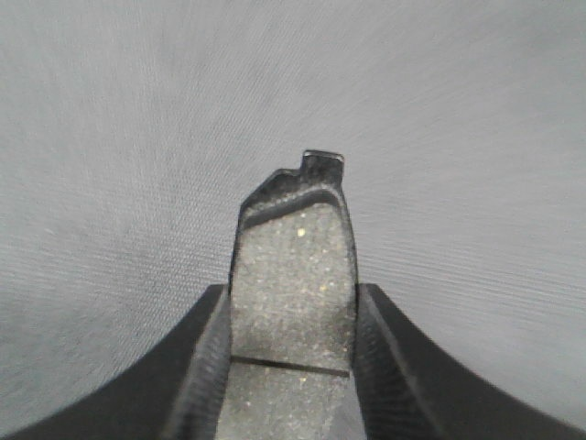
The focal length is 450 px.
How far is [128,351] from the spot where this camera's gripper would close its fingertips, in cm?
12.6

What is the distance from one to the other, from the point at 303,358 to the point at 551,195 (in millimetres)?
207

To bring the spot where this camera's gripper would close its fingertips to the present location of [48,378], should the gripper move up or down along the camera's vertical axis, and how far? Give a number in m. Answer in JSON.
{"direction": "down", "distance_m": 0.047}

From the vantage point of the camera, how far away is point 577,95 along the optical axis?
0.278m

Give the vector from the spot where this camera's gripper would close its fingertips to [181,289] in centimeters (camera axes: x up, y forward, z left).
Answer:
(-1.1, 9.9, 5.4)

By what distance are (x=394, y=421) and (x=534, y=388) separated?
0.603ft

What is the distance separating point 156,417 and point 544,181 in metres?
0.258

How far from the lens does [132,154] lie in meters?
0.232

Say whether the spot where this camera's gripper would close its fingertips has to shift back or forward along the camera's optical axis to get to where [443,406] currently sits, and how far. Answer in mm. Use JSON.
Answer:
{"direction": "back", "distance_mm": 54}

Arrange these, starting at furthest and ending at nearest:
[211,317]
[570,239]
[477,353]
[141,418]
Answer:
1. [570,239]
2. [477,353]
3. [211,317]
4. [141,418]

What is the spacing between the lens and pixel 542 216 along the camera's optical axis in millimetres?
253

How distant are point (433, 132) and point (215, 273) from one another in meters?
0.143

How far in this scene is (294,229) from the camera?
117 mm

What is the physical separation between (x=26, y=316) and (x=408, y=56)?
0.241 metres

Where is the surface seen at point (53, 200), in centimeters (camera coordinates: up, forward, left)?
(0.2, 22.1, 11.5)

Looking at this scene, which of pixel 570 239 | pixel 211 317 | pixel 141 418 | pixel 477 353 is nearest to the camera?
pixel 141 418

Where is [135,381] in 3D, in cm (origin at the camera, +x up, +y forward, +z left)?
(-2.9, 7.4, 2.6)

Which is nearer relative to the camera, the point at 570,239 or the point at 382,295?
the point at 382,295

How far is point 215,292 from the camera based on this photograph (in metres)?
0.110

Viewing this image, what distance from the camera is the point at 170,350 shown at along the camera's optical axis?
85mm

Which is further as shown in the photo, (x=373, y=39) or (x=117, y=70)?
(x=373, y=39)

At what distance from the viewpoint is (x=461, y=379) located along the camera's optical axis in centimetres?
7.5

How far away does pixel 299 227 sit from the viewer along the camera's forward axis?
0.117m

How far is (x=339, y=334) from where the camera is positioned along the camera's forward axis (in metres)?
0.116

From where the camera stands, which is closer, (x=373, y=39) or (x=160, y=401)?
(x=160, y=401)

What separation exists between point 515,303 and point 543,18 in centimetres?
18.0

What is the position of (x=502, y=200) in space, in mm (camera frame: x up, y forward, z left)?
(3, 252, -116)
